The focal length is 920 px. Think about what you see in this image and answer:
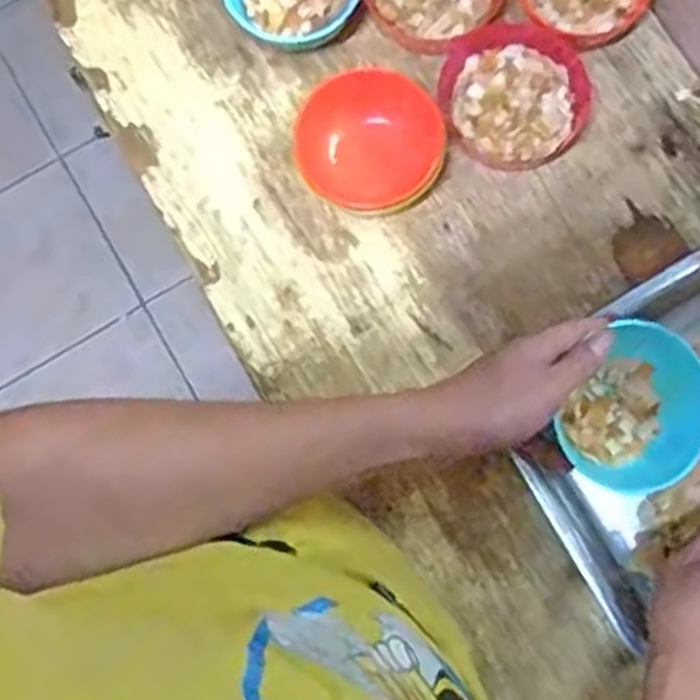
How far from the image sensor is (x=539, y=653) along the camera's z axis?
0.675 metres

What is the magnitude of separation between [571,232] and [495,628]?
12.33 inches

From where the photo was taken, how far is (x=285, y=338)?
0.729m

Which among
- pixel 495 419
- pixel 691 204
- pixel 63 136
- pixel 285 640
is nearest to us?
pixel 285 640

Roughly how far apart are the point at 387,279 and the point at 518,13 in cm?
23.9

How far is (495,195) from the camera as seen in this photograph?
73.5 centimetres

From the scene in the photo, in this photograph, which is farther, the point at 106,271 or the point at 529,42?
the point at 106,271

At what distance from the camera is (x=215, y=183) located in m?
0.754

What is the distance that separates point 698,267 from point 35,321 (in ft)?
3.910

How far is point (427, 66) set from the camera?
30.02 inches

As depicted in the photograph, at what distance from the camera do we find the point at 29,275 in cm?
157.8

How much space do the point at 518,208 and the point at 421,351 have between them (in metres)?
0.142

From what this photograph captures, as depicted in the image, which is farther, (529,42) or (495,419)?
(529,42)

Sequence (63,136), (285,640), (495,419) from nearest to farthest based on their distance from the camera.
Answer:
(285,640) < (495,419) < (63,136)

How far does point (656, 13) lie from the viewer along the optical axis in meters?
0.735

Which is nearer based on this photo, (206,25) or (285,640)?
(285,640)

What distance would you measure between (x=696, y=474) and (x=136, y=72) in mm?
556

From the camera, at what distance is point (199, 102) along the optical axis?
76.7cm

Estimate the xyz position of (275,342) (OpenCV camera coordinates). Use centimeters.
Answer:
(-5.8, -0.7, 73.0)

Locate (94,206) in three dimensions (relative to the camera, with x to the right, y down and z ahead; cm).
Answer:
(-42.2, -24.2, 155.3)

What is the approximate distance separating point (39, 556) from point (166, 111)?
1.485ft

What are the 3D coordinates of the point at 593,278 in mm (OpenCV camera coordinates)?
(196, -58, 722)

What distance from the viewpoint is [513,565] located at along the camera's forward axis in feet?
2.235
